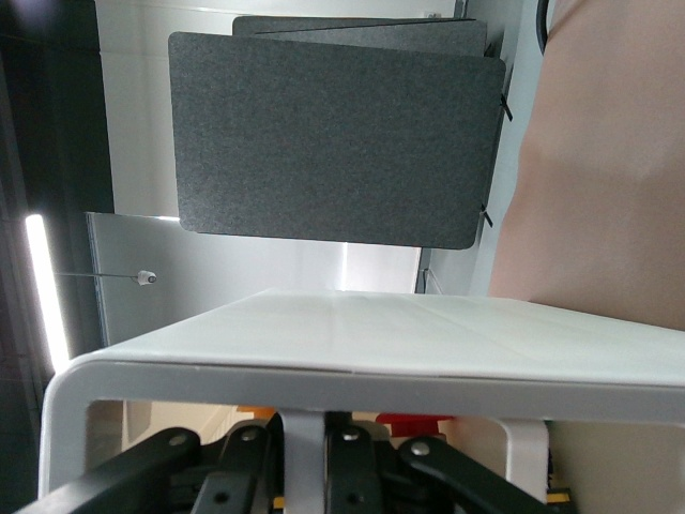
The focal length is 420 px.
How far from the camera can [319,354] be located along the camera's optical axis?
0.422 feet

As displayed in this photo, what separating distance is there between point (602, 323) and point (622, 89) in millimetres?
197

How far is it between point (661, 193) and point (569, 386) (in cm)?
23.9

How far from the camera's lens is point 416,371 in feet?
0.38

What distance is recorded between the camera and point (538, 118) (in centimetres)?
46.5

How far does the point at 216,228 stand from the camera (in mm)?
2667

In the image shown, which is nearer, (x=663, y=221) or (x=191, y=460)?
(x=191, y=460)

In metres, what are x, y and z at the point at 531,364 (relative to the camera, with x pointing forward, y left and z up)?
(0.125, -0.056, -0.031)

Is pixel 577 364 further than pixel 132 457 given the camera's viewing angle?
Yes

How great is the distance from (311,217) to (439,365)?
2.56 m

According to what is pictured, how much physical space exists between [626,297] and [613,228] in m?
0.06

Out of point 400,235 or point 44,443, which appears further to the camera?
point 400,235

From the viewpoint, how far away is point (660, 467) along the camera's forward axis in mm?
154

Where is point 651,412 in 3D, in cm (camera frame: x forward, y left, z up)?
(11.7, -8.7, -4.3)

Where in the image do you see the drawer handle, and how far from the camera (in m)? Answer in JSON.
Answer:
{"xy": [304, 428], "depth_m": 0.119}

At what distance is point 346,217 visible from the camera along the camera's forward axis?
8.677 ft

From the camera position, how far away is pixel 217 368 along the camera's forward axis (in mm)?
114

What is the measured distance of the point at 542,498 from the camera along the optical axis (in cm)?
12.4
